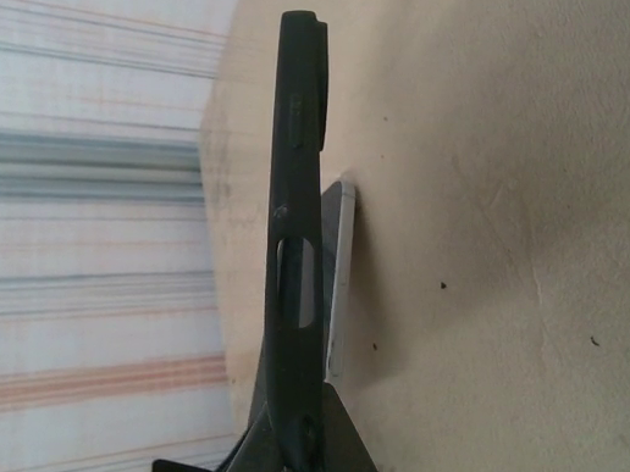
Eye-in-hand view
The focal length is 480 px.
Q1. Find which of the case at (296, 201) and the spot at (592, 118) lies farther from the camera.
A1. the spot at (592, 118)

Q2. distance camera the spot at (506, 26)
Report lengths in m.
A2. 0.160 m

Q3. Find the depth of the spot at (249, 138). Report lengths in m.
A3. 0.404 m

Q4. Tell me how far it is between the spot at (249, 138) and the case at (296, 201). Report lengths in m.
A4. 0.320 m

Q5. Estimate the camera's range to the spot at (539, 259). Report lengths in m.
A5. 0.148 m

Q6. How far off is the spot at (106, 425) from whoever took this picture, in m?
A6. 0.468 m

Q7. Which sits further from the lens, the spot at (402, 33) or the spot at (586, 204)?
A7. the spot at (402, 33)

